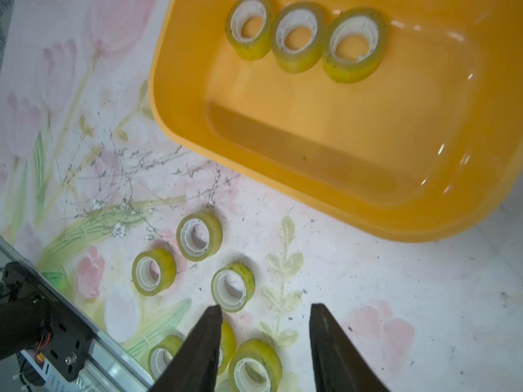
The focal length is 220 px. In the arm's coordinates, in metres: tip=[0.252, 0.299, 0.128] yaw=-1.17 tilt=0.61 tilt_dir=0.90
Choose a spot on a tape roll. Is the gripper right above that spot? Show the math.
Tape roll: pixel (359, 21)
Where the gripper would land: (303, 259)
Error right in the image ≈ 0.048 m
Error up in the image ≈ 0.183 m
Image right, in the arm's axes = (cos(yaw), sin(yaw)) = (cos(-1.17), sin(-1.17)) = (0.390, -0.921)
Image up, in the arm's axes = (-sin(yaw), cos(yaw)) = (0.921, 0.390)
Move = error right * image right + error up * image up = 0.048 * (0.390, -0.921) + 0.183 * (0.921, 0.390) = (0.187, 0.027) m
Target = tip + move = (0.252, 0.299) + (0.187, 0.027) = (0.439, 0.326) m
Distance to move = sqrt(0.187^2 + 0.027^2) = 0.189 m
Lined up (within 0.02 m)? 0.189 >= 0.02, so no
